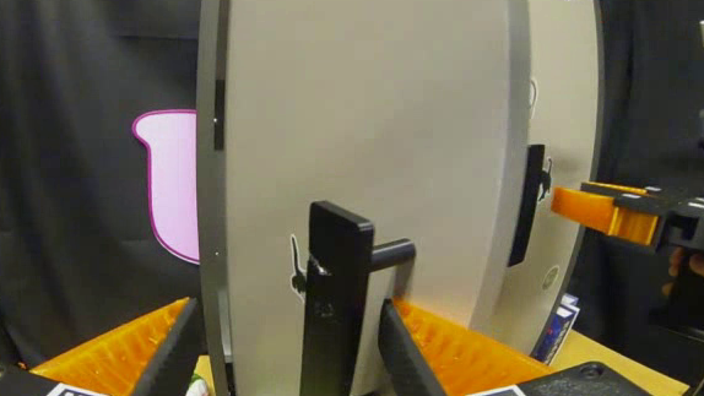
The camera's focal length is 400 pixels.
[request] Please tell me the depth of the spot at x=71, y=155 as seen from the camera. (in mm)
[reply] approximately 475mm
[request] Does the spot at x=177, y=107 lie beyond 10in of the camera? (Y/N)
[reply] Y
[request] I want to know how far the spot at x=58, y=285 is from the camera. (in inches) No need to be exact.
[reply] approximately 20in
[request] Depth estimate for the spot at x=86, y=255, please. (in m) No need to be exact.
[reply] approximately 0.52m
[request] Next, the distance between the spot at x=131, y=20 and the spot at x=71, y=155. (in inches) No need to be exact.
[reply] approximately 10in
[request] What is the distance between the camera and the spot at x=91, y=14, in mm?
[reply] approximately 423mm
